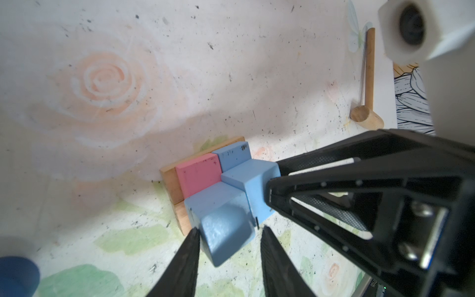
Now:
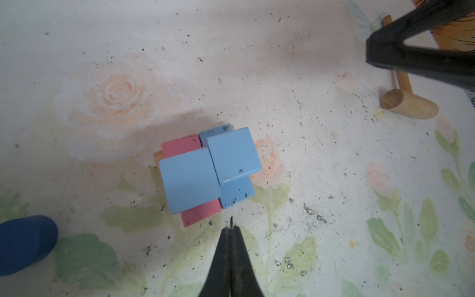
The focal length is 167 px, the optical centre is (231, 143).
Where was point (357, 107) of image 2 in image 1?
[335, 116]
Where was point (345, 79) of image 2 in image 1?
[332, 88]
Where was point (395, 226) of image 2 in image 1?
hidden
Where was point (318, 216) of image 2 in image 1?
hidden
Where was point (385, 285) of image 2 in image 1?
[325, 254]
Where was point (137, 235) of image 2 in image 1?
[142, 255]
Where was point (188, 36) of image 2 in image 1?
[197, 7]
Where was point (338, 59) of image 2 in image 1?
[331, 67]
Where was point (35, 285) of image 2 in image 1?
out of view
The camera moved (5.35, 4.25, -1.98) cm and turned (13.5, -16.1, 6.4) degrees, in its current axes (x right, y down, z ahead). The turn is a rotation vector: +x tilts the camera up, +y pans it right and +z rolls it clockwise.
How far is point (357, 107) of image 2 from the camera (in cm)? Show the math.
Same point in image 1: (335, 116)
Lens distortion: small
Without the rotation = (335, 116) rotated by (-13.5, 16.1, -6.4) degrees = (410, 137)
Disparity in x = 410 - 357 = 53 px
Pixels from centre = 410 - 231 = 179 px
Depth = (focal length * move right - pixels from centre * move ahead) / disparity = (167 * 5.35 - 179 * (-1.98)) / 53 = (893.45 - (-354.42)) / 53 = 1247.87 / 53 = 23.5 cm
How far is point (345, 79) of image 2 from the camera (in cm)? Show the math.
Same point in image 1: (332, 88)
Lens distortion: small
Without the rotation = (332, 88) rotated by (-13.5, 16.1, -6.4) degrees = (395, 106)
Disparity in x = 395 - 345 = 50 px
Pixels from centre = 395 - 231 = 164 px
Depth = (focal length * move right - pixels from centre * move ahead) / disparity = (167 * 5.35 - 164 * (-1.98)) / 50 = (893.45 - (-324.72)) / 50 = 1218.17 / 50 = 24.4 cm
